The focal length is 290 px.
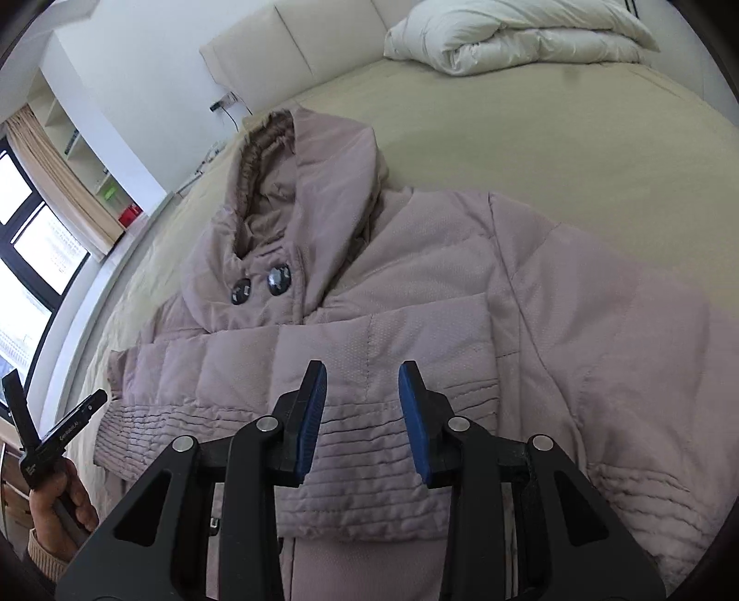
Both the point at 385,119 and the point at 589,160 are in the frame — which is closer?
the point at 589,160

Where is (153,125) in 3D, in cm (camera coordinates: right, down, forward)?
(-155.7, -132.2, 139.7)

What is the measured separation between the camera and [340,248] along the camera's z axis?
0.230 metres

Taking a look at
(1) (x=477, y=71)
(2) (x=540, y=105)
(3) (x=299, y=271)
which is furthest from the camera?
(1) (x=477, y=71)

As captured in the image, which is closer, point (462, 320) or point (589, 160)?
point (462, 320)

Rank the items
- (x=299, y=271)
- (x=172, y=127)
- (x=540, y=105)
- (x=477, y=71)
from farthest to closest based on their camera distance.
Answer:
(x=172, y=127)
(x=477, y=71)
(x=540, y=105)
(x=299, y=271)

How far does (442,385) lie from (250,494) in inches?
4.41

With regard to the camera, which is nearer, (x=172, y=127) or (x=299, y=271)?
(x=299, y=271)

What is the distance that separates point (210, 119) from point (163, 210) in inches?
30.33

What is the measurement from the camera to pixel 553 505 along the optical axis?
4.4 cm

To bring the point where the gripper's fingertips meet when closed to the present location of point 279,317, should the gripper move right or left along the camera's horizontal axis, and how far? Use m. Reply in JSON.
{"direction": "left", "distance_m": 0.070}

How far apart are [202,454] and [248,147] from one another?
38.8 centimetres

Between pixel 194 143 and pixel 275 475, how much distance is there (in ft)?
7.962

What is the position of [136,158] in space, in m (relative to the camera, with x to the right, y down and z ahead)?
(-1.595, -1.023, 1.357)

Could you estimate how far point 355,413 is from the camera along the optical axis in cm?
14.9

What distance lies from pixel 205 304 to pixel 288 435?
25.0cm

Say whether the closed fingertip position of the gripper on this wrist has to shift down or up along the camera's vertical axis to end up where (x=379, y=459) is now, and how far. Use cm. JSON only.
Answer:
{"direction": "down", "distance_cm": 4.2}

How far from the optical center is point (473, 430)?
0.241 ft

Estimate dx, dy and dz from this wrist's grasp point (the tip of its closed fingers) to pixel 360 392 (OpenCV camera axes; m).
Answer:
(-0.003, 0.012, 0.027)

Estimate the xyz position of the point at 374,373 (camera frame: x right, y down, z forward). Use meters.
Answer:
(0.006, 0.038, 0.160)

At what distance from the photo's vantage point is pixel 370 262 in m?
0.229

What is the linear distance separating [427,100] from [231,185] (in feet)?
1.675

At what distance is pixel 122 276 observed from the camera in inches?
48.27

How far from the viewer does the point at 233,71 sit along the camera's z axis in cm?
127.0

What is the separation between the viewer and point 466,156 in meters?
0.362

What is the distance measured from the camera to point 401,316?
0.171 m

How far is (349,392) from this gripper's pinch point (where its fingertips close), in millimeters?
32
